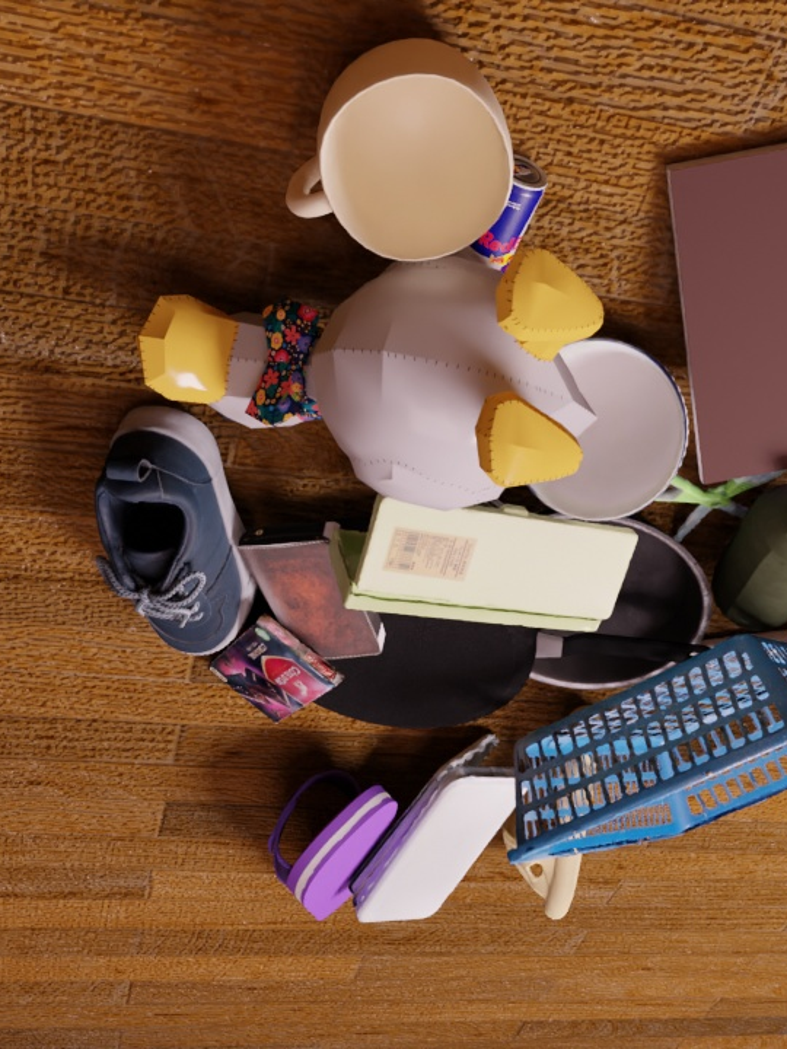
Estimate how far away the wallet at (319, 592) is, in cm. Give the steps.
Opposite edges: (282, 527), (341, 660)
True size across the view ≈ 10.3 cm
Size in pixels = √((341 − 282)² + (660 − 527)²) = 145 px
Focal length ≈ 1340 px
Distance from the camera = focal length × true size / size in pixels = 1340 × 10.3 / 145 = 95.2 cm
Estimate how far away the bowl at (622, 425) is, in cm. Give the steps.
Opposite edges: (609, 339), (609, 521)
True size across the view ≈ 12.0 cm
Size in pixels = 521 − 339 = 182 px
Distance from the camera = focal length × true size / size in pixels = 1340 × 12.0 / 182 = 88.4 cm
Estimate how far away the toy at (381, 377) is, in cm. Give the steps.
Opposite edges: (145, 383), (602, 312)
True size across the view ≈ 26.6 cm
Size in pixels = √((602 − 145)² + (383 − 312)²) = 462 px
Distance from the camera = focal length × true size / size in pixels = 1340 × 26.6 / 462 = 77.2 cm
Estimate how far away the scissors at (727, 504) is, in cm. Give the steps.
Opposite edges: (656, 501), (782, 472)
True size across the view ≈ 9.3 cm
Size in pixels = √((782 − 656)² + (501 − 472)²) = 129 px
Distance from the camera = focal length × true size / size in pixels = 1340 × 9.3 / 129 = 96.6 cm
